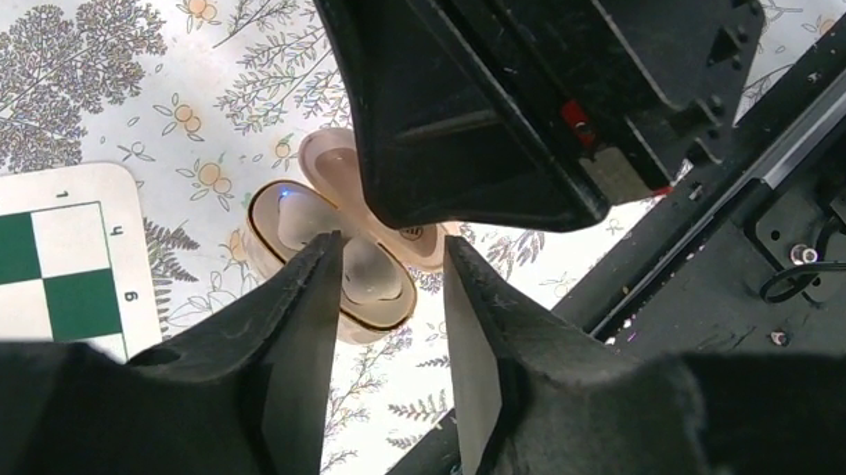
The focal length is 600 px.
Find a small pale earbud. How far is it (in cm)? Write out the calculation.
Pixel: (373, 276)
Endpoints: (373, 243), (373, 301)
Size in pixels = 301 − 243 = 58 px
True size ≈ 1.6 cm
Depth = focal length × true size ÷ size in pixels = 600 × 1.6 ÷ 58 = 16.6 cm
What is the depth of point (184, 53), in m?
0.33
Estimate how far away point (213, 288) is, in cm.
33.6
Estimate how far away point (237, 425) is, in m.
0.06
